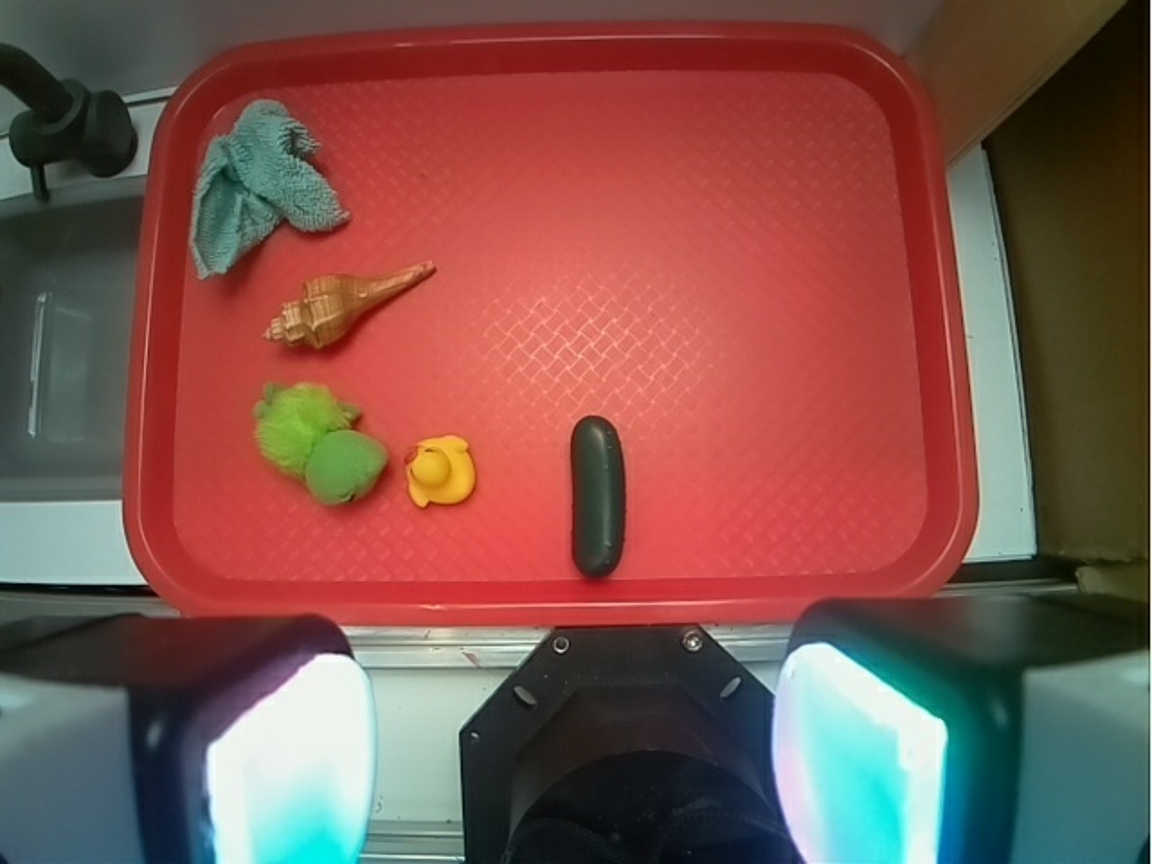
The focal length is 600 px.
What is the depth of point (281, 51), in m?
0.306
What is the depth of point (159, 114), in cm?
32.4
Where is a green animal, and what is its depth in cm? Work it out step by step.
Location: (321, 447)
Endpoints: (289, 475), (344, 403)
Size in pixels = sqrt((344 - 289)^2 + (475 - 403)^2) = 91 px
Real size ≈ 4.1 cm
Depth = focal length * real size / size in pixels = 600 * 4.1 / 91 = 27.0 cm
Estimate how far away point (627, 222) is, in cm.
30.4
